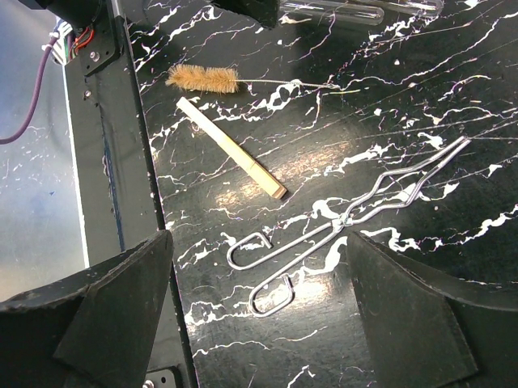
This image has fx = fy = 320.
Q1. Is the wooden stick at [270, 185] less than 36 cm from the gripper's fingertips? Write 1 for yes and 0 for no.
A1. 1

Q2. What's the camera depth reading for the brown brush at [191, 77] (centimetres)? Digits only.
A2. 36.1

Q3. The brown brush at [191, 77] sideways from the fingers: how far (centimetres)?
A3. left 7.8

